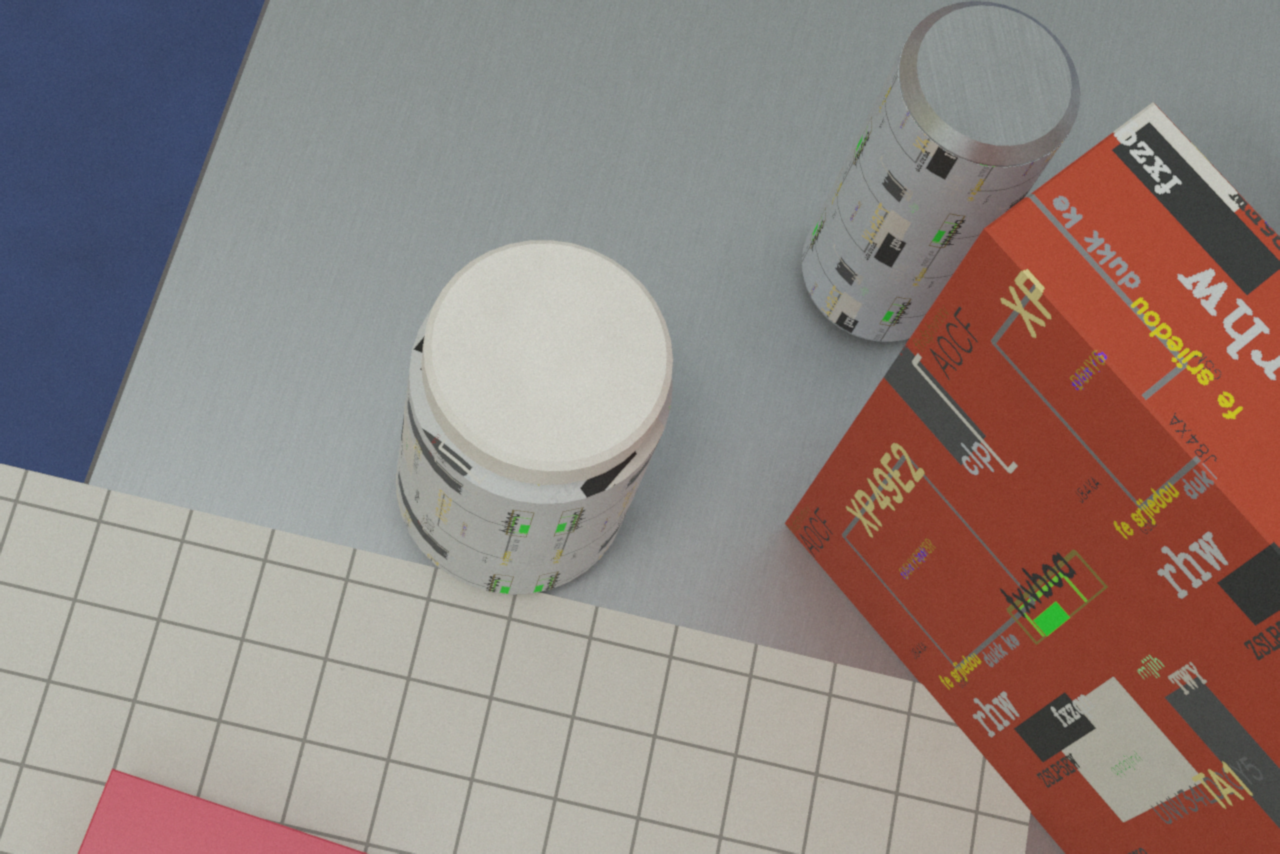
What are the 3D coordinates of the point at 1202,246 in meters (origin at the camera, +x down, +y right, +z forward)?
(-0.042, 0.130, 0.491)

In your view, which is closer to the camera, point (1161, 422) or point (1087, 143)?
point (1161, 422)

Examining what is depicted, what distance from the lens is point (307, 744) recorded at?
636mm

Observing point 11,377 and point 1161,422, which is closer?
point 1161,422

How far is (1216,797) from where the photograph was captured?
21.94 inches

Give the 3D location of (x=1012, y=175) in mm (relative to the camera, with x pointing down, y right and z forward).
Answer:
(-71, 105, 600)

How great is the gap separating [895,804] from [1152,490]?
0.196 metres

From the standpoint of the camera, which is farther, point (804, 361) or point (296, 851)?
point (804, 361)

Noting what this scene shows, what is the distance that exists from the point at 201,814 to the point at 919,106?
28.2cm

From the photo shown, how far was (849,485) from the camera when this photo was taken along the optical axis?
0.627m

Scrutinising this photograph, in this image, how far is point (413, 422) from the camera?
0.586 m

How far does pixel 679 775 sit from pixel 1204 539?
21.5 cm

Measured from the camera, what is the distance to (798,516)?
67.1 centimetres

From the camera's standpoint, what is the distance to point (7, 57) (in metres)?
1.619

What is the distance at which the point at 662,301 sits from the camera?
27.82 inches

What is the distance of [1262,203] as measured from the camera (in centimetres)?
75.5

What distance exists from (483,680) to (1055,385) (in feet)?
0.744
